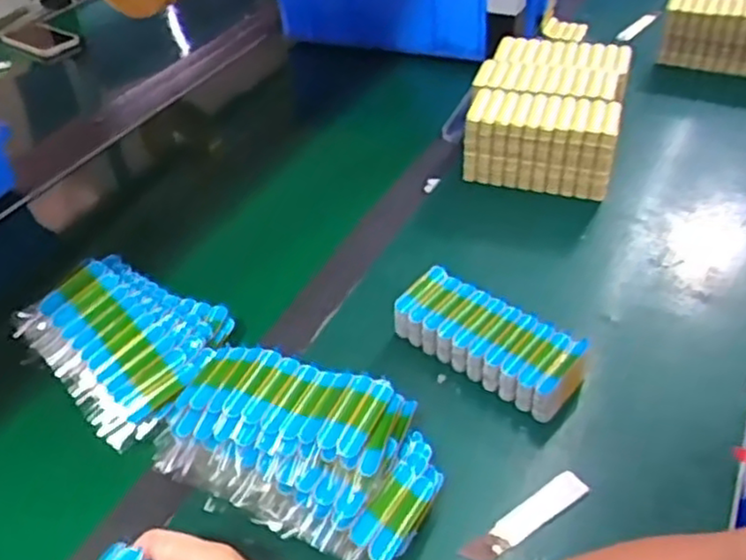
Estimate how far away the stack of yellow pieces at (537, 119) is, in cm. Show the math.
Opposite edges: (555, 41), (533, 191)
Actual size ≈ 18.0 cm
Size in pixels = √((555 - 533)² + (191 - 41)²) = 152 px
Focal length ≈ 690 px
Distance from the camera = focal length · actual size / size in pixels = 690 · 18.0 / 152 = 81.7 cm
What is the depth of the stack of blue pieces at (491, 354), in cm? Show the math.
Opposite edges: (408, 289), (577, 389)
Actual size ≈ 16.6 cm
Size in pixels = √((577 - 408)² + (389 - 289)²) = 196 px
Distance from the camera = focal length · actual size / size in pixels = 690 · 16.6 / 196 = 58.4 cm
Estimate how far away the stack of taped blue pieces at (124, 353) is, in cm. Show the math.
Opposite edges: (88, 422), (226, 307)
Actual size ≈ 15.3 cm
Size in pixels = √((226 - 88)² + (422 - 307)²) = 180 px
Distance from the camera = focal length · actual size / size in pixels = 690 · 15.3 / 180 = 58.6 cm
